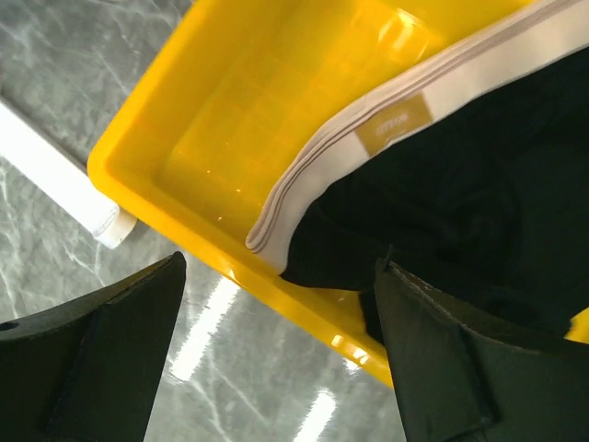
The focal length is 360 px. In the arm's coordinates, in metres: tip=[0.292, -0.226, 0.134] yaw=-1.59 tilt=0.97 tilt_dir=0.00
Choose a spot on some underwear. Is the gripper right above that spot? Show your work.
Underwear: pixel (460, 184)
Where the gripper would land: (289, 262)
Error right in the image: about 0.123 m
Error up in the image: about 0.057 m
Image right, in the arm's axes = (cos(yaw), sin(yaw)) = (cos(-1.59), sin(-1.59)) = (-0.019, -1.000)
Image up, in the arm's axes = (-sin(yaw), cos(yaw)) = (1.000, -0.019)
Move = error right * image right + error up * image up = 0.123 * (-0.019, -1.000) + 0.057 * (1.000, -0.019) = (0.055, -0.124) m
Goal = tip + move = (0.292, -0.226) + (0.055, -0.124) = (0.347, -0.350) m
Distance to move = sqrt(0.055^2 + (-0.124)^2) = 0.136 m
Lined up (within 0.02 m)? 0.136 >= 0.02, so no
